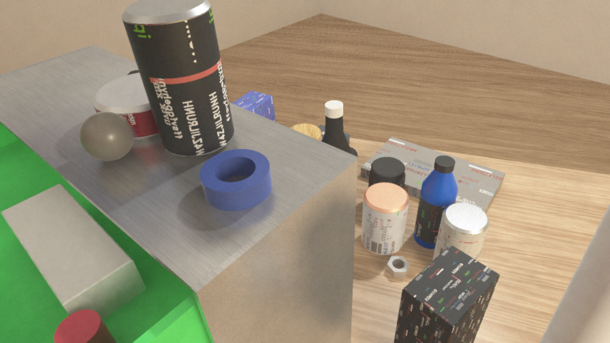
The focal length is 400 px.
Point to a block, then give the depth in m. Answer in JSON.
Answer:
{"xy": [74, 252], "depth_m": 0.331}

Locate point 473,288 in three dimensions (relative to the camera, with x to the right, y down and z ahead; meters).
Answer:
(0.183, 0.127, 0.436)

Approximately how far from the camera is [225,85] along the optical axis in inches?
13.57

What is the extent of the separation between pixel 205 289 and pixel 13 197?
1.120 feet

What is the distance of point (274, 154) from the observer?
1.155 feet

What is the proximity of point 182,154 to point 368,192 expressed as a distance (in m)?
0.38

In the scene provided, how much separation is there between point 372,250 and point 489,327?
0.686 ft

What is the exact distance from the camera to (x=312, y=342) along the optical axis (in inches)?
16.51

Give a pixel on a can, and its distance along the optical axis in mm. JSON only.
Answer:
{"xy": [384, 218], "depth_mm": 640}

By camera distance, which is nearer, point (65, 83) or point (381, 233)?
point (65, 83)

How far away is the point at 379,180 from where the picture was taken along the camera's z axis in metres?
0.73

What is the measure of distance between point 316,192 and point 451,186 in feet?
1.28

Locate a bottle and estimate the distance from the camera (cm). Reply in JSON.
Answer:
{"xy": [435, 201], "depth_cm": 63.9}

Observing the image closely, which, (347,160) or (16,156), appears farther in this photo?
(16,156)

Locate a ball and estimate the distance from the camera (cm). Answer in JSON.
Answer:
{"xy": [106, 136], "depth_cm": 33.0}

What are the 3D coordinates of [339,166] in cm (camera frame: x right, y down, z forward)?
(2.9, -0.4, 33.4)

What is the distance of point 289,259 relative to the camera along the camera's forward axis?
0.32 m

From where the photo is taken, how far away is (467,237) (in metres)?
0.58

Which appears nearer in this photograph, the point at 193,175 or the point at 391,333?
the point at 193,175

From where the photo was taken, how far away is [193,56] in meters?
0.30

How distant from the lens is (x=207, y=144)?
0.35 meters
